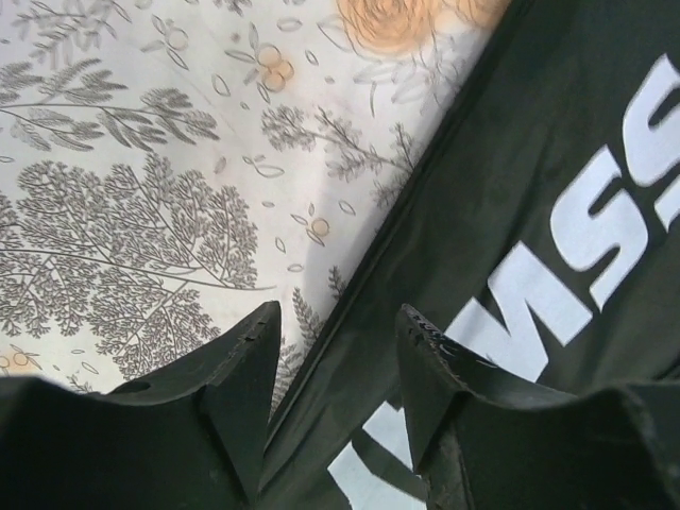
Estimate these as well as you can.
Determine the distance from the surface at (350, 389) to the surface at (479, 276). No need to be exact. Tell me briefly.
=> Around 72 millimetres.
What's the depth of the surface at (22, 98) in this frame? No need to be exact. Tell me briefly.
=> I'd estimate 169 millimetres.
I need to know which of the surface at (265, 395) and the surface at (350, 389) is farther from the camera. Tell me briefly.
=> The surface at (350, 389).
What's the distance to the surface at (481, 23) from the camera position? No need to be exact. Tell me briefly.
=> The camera is 161 millimetres from the surface at (481, 23).
